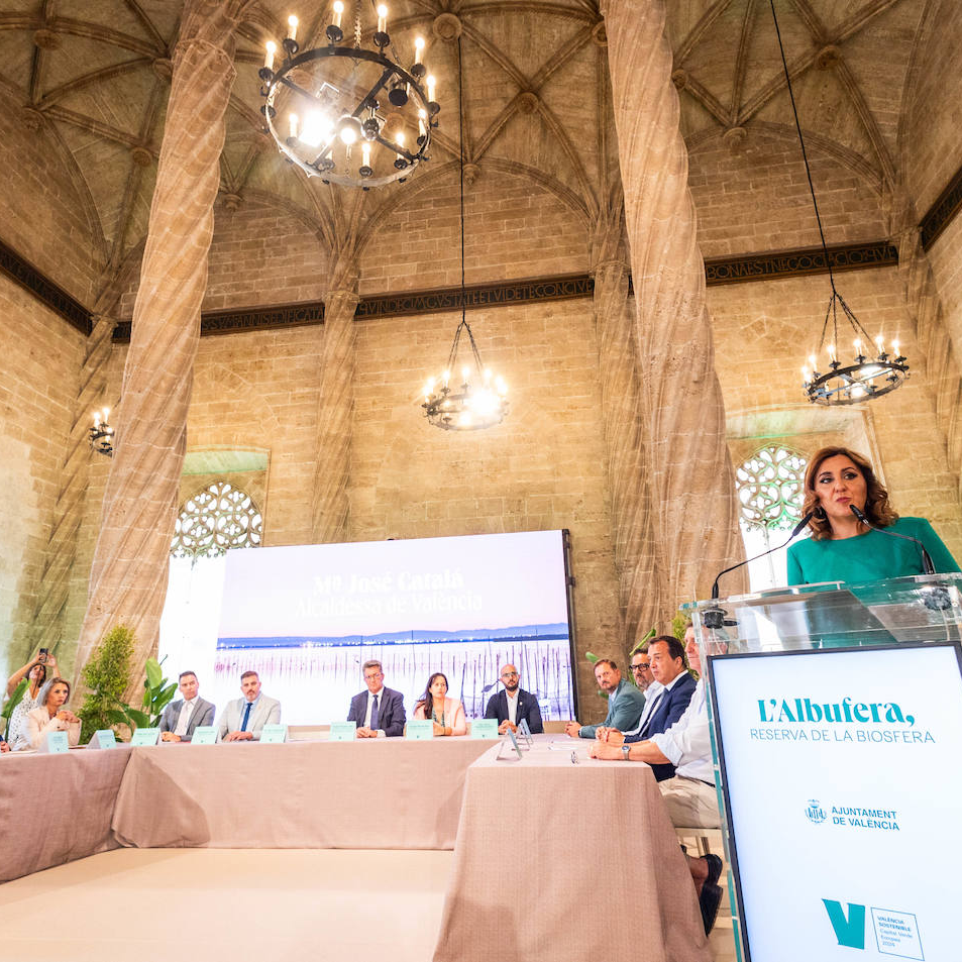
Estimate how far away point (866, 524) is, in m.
1.438
